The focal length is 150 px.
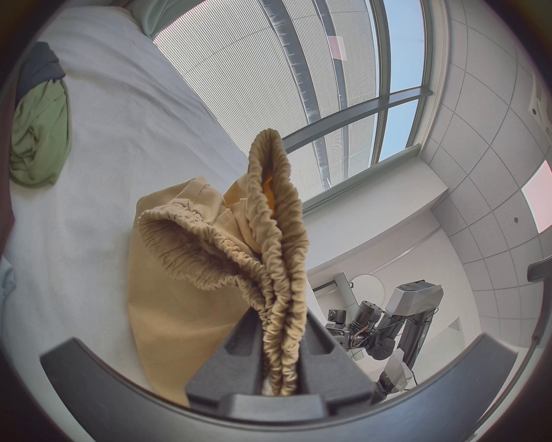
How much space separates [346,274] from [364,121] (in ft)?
7.527

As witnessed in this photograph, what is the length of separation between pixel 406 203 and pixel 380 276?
1.280 meters

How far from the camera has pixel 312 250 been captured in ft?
6.585

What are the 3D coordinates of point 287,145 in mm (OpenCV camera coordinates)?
(106, -715, 1311)

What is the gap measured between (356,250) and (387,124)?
1.817m

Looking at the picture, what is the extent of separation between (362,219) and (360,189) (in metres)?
0.466

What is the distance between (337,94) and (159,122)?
1.507 m

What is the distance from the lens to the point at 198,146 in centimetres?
43.0

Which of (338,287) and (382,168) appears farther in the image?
(338,287)

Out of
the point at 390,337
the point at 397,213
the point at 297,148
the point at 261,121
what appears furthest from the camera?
the point at 397,213

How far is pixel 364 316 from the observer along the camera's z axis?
272mm

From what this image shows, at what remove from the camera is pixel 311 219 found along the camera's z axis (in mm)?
2140

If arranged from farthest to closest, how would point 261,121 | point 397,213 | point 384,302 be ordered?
point 384,302 > point 397,213 > point 261,121

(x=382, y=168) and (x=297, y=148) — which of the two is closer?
(x=297, y=148)

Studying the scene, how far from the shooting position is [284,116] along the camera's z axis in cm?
115.3

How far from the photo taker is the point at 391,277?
81.79 inches

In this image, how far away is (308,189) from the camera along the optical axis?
197.7 centimetres

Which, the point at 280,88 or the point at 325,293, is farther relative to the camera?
the point at 325,293

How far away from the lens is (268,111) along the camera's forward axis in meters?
1.062

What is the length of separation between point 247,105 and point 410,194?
241.0 cm

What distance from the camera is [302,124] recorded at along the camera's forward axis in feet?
4.192

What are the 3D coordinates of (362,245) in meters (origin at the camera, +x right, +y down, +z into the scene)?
(1.234, 0.340, 1.922)

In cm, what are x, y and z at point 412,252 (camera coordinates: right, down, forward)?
(243.0, 55.0, 204.4)
